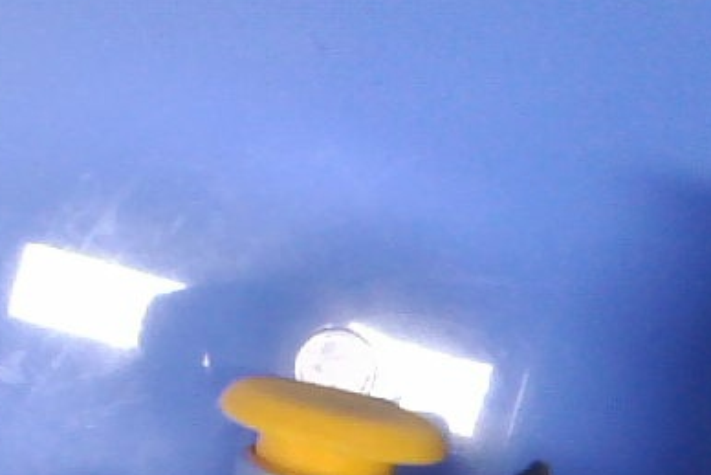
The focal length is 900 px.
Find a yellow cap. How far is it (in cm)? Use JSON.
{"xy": [332, 439], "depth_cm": 13.6}
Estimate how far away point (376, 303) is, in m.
0.17
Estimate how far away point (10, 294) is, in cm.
17.2
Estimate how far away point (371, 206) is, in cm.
16.9
